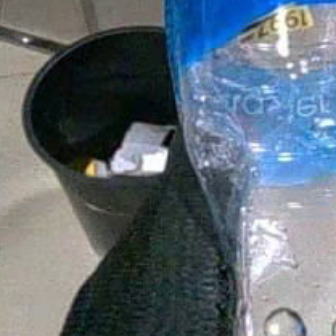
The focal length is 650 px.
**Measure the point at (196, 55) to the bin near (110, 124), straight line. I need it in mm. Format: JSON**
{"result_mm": 839}

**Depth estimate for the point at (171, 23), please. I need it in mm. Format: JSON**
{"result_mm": 88}

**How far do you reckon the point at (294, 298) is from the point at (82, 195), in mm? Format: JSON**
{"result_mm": 639}

